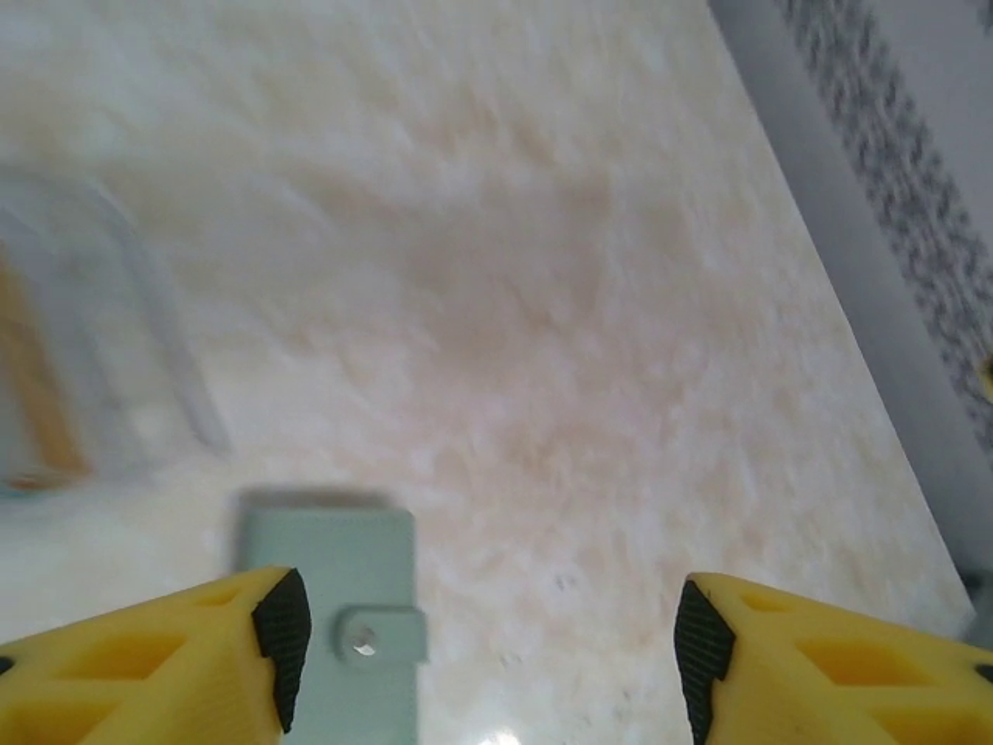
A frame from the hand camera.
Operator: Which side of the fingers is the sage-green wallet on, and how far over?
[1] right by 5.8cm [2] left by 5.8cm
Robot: [2]
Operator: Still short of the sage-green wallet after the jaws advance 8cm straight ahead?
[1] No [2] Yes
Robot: [2]
